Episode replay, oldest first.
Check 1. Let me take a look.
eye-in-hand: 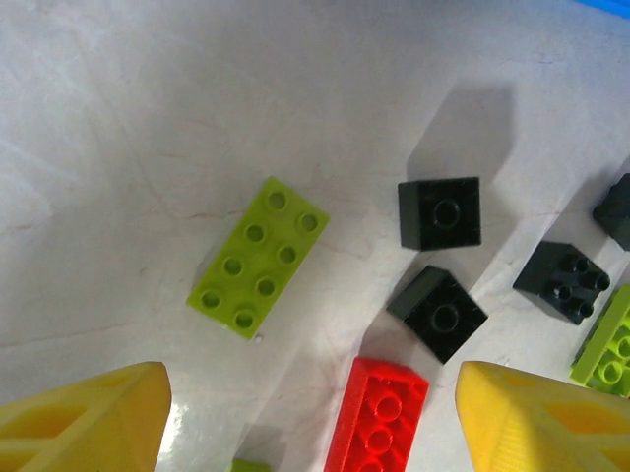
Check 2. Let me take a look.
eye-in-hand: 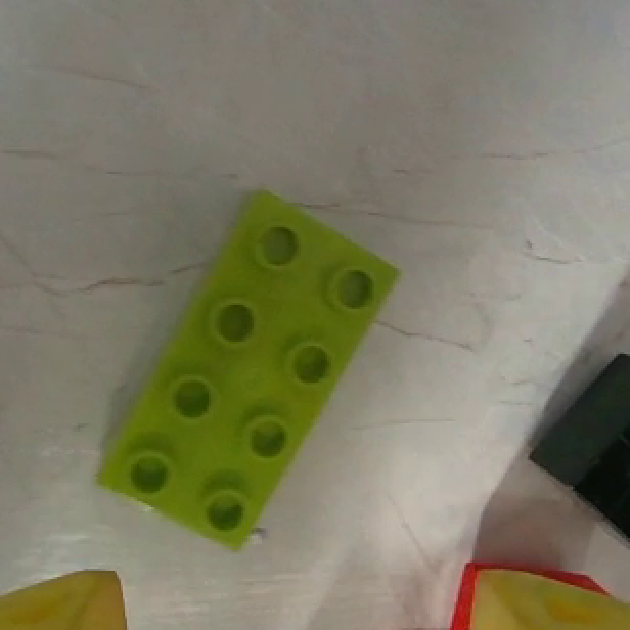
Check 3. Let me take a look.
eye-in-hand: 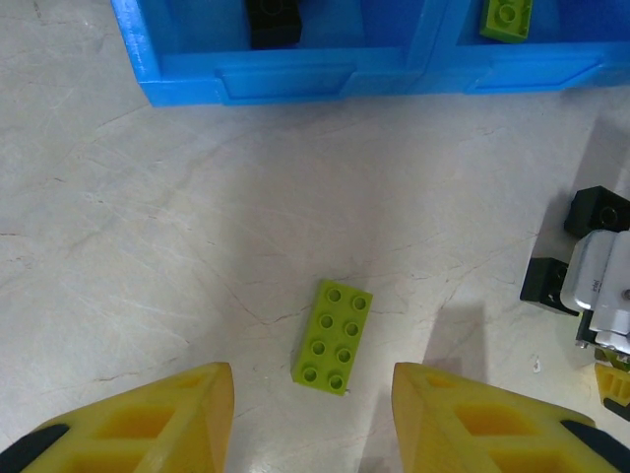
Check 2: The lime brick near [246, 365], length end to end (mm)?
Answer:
62 millimeters
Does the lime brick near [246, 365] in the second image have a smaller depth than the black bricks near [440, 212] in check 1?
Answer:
Yes
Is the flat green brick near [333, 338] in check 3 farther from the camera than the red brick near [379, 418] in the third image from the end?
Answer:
Yes
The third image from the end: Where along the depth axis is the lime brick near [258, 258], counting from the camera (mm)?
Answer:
160 millimeters
